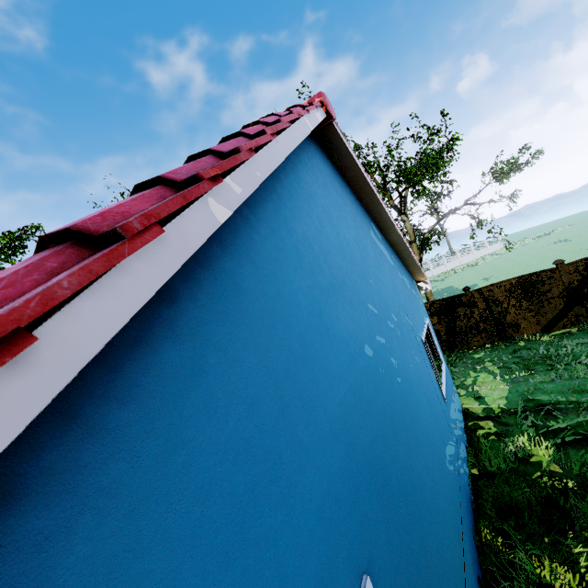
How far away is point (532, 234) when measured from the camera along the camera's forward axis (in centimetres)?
5831

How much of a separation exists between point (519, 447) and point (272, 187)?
736cm

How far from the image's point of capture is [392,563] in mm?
2186

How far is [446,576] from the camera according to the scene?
120 inches

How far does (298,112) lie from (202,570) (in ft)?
10.5

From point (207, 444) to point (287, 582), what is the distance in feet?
2.52

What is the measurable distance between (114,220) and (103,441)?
0.70 meters

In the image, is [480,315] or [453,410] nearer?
[453,410]

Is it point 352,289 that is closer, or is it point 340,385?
point 340,385

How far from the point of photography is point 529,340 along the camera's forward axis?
1112 cm

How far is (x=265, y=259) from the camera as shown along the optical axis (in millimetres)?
2031

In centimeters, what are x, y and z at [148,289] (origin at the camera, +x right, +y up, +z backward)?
(-43, 1, -87)

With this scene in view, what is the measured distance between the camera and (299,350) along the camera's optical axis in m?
2.04

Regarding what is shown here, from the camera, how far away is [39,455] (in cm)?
78

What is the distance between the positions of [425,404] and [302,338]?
3577 mm

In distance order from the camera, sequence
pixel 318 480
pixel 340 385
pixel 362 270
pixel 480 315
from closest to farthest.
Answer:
pixel 318 480
pixel 340 385
pixel 362 270
pixel 480 315

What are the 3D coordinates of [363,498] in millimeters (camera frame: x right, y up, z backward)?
(502, -1479, -2127)

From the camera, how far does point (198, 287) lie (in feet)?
4.73

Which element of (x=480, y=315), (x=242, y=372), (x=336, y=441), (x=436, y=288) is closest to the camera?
(x=242, y=372)

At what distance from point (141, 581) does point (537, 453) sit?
311 inches

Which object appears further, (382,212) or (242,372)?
(382,212)

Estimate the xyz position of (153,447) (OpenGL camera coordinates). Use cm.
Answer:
(-49, -54, -103)

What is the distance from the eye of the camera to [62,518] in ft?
2.56
